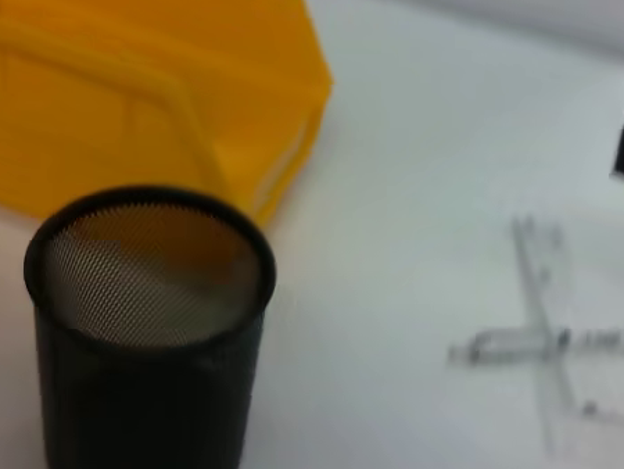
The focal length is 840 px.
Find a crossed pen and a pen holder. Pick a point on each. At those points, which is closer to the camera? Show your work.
Crossed pen: at (605, 337), depth ≈ 42.4 cm
Pen holder: at (149, 428), depth ≈ 28.0 cm
Depths: 28.0 < 42.4
Answer: pen holder
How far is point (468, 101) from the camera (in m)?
0.613
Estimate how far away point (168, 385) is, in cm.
26.6
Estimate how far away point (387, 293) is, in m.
0.441
